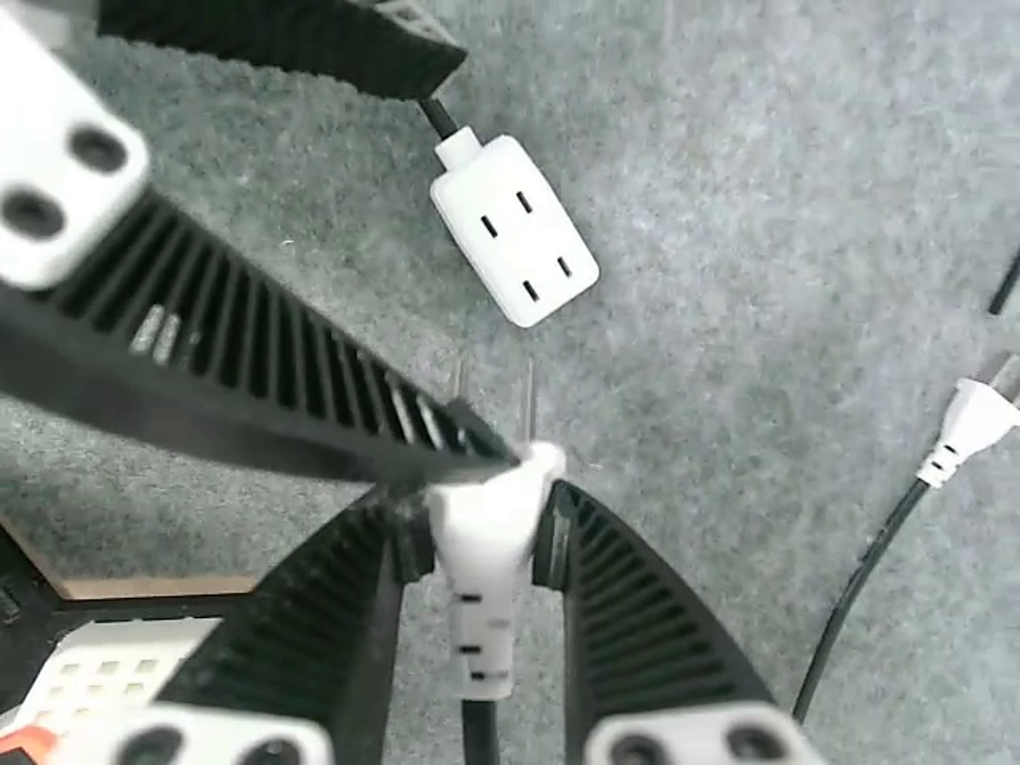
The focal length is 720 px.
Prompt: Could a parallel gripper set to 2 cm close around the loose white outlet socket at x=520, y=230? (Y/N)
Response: N

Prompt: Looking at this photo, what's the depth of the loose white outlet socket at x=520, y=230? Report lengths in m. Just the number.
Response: 0.217

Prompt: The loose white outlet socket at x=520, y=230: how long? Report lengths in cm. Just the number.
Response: 6.1

